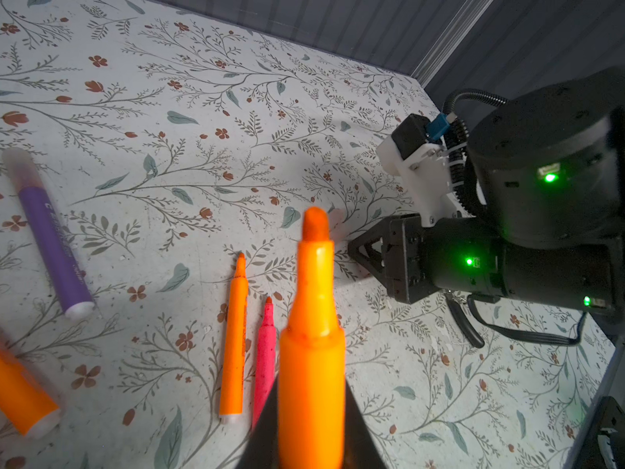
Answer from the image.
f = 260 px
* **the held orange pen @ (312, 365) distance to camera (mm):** 57
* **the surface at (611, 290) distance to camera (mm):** 143
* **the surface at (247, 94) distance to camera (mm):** 365
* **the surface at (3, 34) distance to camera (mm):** 243
